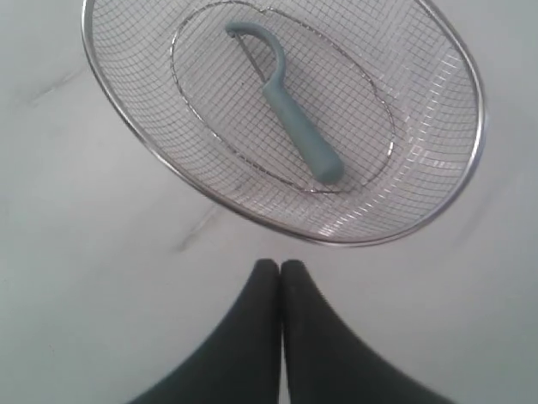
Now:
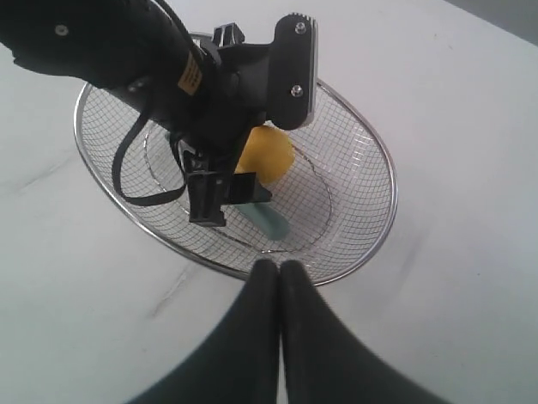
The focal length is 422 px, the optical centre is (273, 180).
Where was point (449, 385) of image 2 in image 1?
[509, 363]
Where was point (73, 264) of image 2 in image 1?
[92, 190]
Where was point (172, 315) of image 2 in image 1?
[198, 256]
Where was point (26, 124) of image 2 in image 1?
[37, 19]
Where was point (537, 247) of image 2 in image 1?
out of view
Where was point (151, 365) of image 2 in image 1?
[174, 308]
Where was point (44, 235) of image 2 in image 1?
[60, 156]
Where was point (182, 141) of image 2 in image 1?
moved
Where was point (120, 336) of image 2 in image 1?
[142, 274]
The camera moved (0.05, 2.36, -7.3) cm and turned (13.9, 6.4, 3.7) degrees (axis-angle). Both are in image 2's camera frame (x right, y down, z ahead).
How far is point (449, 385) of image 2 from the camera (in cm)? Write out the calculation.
Match in image 1: (509, 363)
Lens distortion: small
With the camera's turn undone = (509, 363) rotated by (-13.9, -6.4, -3.7) degrees = (494, 469)
Disparity in y = 469 - 385 = 84 px
Pixels from centre = 469 - 180 = 289 px
Depth = (focal length * move down - pixels from centre * move ahead) / disparity = (422 * 2.36 - 289 * (-7.3)) / 84 = (995.92 - (-2109.7)) / 84 = 3105.62 / 84 = 37.0 cm
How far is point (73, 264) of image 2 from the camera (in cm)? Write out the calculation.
Match in image 1: (92, 190)
Lens distortion: small
With the camera's turn undone = (92, 190) rotated by (-13.9, -6.4, -3.7) degrees = (29, 314)
Disparity in y = 314 - 264 = 50 px
Pixels from centre = 314 - 180 = 134 px
Depth = (focal length * move down - pixels from centre * move ahead) / disparity = (422 * 2.36 - 134 * (-7.3)) / 50 = (995.92 - (-978.2)) / 50 = 1974.12 / 50 = 39.5 cm
